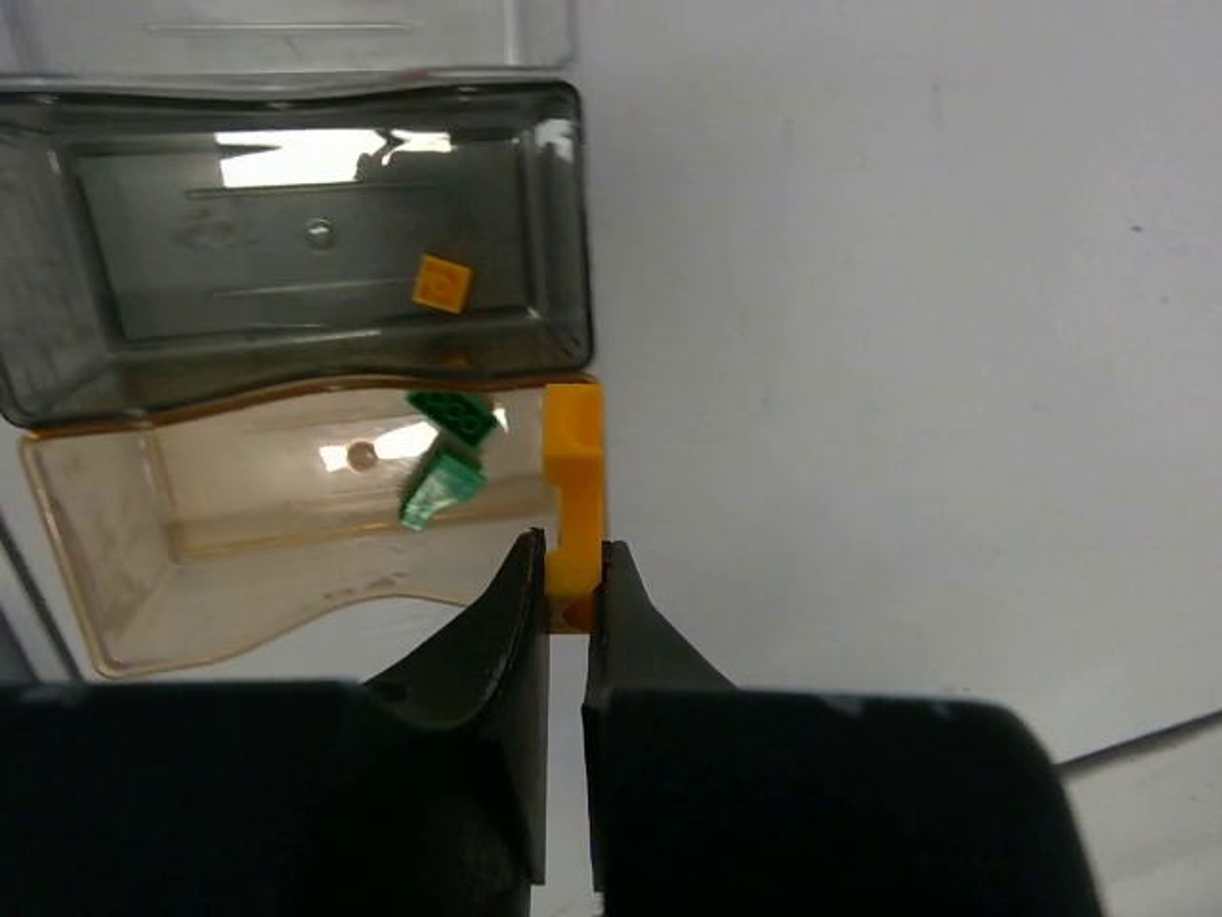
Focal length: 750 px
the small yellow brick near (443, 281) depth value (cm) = 25.8
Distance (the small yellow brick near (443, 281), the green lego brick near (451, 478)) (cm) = 7.1
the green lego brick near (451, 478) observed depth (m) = 0.278
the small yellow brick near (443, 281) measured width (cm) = 1.7
